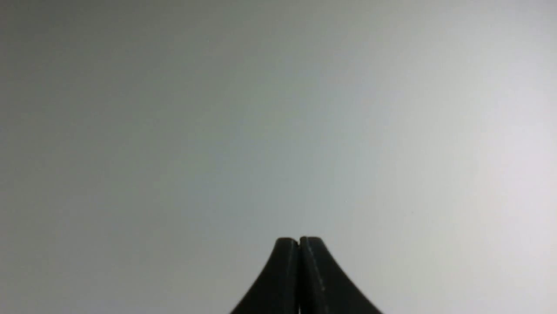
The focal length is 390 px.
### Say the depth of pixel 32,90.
Roughly 945 millimetres

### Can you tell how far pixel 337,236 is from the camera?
Roughly 788 millimetres

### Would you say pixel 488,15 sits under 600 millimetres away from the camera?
Nope

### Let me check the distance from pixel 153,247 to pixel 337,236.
Roughly 393 millimetres

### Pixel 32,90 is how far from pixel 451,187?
Roughly 971 millimetres

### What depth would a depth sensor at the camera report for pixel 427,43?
Roughly 831 millimetres

